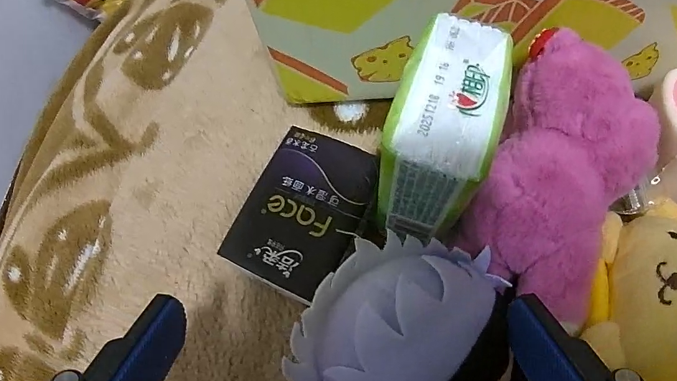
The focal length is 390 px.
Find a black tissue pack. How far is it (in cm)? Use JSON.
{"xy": [299, 213], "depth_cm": 14.3}
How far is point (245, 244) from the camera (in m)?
0.141
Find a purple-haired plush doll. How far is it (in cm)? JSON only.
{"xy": [414, 353], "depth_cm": 9.1}
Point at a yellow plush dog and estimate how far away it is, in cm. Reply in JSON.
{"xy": [662, 297], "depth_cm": 8.9}
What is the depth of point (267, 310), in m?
0.152
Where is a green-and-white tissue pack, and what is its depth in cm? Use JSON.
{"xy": [445, 129], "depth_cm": 8.9}
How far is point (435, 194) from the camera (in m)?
0.099
